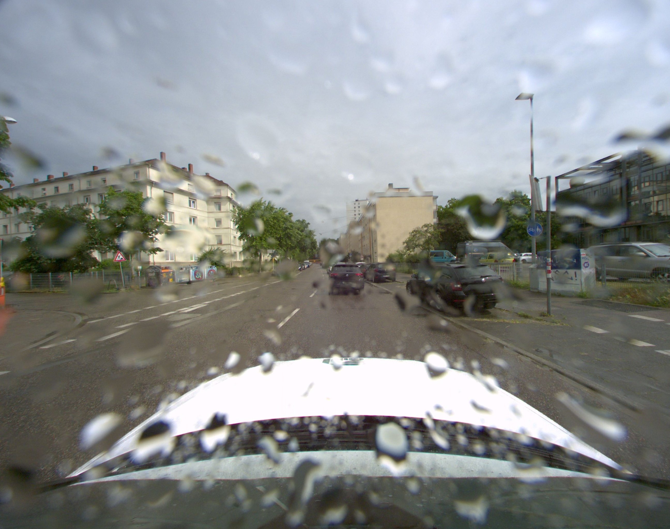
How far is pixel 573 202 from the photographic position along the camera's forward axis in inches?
1869

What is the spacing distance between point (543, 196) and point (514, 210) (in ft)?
183

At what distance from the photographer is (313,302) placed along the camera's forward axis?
10.2 metres

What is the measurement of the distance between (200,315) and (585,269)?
12558 mm

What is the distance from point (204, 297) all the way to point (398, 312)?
31.5 feet

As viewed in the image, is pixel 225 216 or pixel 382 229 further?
pixel 382 229

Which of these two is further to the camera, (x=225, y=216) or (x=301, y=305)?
(x=225, y=216)

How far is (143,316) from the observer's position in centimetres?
792

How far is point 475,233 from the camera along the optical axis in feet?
188

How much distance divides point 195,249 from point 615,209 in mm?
69456

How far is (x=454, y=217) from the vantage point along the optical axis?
52.5 m

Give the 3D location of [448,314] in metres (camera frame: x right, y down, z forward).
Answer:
(3.12, 1.46, 7.20)

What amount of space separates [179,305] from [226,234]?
129ft

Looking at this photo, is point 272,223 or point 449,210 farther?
point 449,210

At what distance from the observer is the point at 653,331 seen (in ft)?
15.5

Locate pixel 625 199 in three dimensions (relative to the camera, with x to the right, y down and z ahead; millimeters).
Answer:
(44790, -9902, 39242)

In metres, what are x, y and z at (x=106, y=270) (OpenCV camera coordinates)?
(-26.18, 0.86, 28.20)

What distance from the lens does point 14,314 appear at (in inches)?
371

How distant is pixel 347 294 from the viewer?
11835 millimetres

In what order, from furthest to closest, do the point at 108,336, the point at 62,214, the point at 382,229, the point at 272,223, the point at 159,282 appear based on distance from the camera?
the point at 382,229 → the point at 272,223 → the point at 62,214 → the point at 159,282 → the point at 108,336

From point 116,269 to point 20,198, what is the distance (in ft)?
83.5

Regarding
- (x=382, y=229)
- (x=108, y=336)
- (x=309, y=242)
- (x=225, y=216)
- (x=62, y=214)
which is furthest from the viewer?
(x=309, y=242)

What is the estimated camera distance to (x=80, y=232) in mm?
20539
